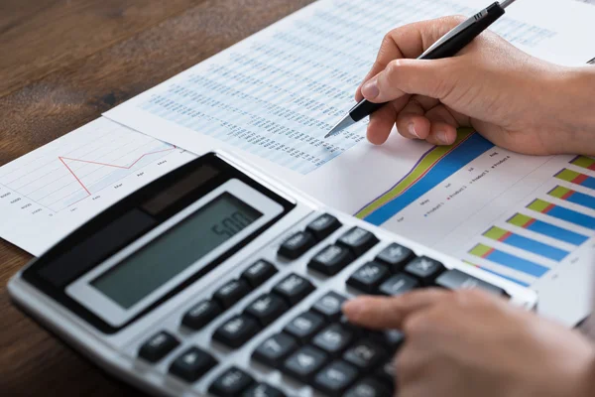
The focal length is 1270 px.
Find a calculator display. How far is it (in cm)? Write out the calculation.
Position in the image: (176, 250)
Edges: (104, 294), (247, 204)
Size in the image = sqrt((247 - 104)^2 + (294 - 204)^2) = 169 px
True size ≈ 6.8 cm
Distance from the camera = focal length * true size / size in the image = 1270 * 6.8 / 169 = 51.1 cm
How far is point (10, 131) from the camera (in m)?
0.669
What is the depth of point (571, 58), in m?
0.669
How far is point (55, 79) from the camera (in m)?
0.714
